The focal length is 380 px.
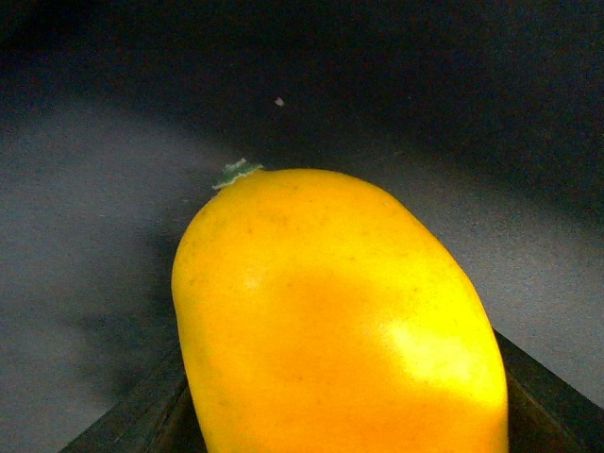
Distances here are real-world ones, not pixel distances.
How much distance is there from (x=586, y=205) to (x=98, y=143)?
163mm

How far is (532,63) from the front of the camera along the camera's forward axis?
0.414 feet

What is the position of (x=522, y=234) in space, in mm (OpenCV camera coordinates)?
(76, 1, 129)

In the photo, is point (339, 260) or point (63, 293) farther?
point (63, 293)

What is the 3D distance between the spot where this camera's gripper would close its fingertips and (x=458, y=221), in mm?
57

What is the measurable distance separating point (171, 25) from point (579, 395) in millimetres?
132

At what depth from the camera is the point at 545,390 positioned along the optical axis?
6.7cm

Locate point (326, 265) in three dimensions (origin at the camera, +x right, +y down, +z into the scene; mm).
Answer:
(4, 6, 64)

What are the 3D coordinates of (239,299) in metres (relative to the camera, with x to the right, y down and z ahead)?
(-0.011, 0.012, 0.065)

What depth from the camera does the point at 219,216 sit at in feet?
0.230

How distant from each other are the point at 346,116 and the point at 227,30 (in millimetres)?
44

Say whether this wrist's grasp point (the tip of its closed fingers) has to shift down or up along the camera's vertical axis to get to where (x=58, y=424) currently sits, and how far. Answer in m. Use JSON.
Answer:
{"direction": "down", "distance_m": 0.037}

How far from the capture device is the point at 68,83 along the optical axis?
0.106m

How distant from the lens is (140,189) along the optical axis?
111 millimetres

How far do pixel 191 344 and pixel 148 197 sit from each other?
58 mm

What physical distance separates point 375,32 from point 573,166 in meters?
0.084

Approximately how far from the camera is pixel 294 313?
6.3cm

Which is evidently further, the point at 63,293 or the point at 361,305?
the point at 63,293

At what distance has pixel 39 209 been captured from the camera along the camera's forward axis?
0.352 ft

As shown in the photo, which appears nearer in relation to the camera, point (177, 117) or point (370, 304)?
point (370, 304)

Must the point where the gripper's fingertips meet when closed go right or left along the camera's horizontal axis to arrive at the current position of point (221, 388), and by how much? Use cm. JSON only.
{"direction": "left", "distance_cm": 2.2}

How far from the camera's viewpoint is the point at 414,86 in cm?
12.1

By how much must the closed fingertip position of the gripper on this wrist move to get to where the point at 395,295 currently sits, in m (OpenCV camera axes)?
(0.008, -0.011, -0.036)

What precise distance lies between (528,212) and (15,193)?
162 millimetres

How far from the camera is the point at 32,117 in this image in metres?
0.105
